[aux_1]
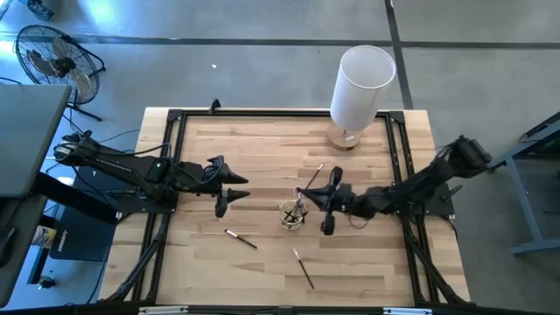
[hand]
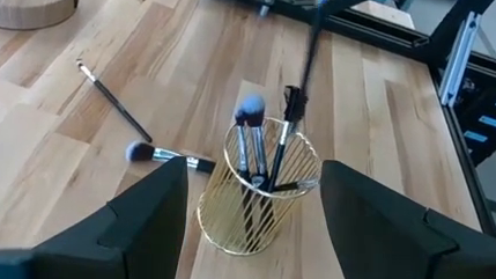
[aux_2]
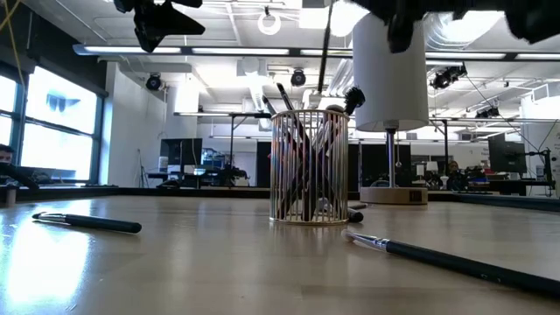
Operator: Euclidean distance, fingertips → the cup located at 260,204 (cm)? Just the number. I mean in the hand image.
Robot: 18.4
